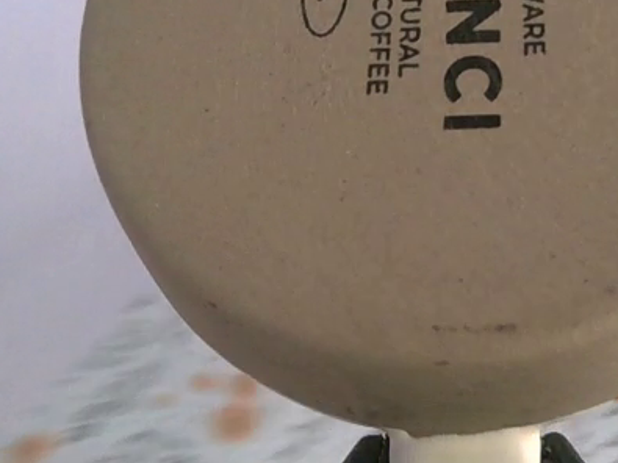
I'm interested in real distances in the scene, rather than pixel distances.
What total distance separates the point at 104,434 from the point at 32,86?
286 mm

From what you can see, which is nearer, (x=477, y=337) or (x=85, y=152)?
(x=477, y=337)

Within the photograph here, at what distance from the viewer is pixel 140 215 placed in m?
0.07

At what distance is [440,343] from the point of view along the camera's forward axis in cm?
6.2

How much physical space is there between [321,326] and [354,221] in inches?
0.42

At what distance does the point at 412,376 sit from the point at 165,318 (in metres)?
0.67

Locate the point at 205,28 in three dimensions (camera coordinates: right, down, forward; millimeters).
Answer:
(-11, -23, 79)

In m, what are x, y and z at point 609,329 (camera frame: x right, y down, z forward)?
(0.028, 0.009, 0.059)

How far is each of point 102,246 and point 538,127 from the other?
616 mm

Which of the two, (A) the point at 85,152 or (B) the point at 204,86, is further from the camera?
(A) the point at 85,152

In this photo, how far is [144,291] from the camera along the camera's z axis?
73.5 cm

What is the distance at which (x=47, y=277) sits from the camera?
23.54 inches

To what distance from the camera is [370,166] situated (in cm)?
6.9

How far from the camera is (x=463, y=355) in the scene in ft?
0.20

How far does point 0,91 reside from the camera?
492mm

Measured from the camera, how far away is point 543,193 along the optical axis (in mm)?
64

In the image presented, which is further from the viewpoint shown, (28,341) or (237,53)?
(28,341)

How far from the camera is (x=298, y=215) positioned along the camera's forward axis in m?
0.07

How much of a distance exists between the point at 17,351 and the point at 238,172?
0.58m

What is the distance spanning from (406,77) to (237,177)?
0.067 feet

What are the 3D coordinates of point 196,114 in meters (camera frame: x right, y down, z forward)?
(-0.012, -0.012, 0.076)
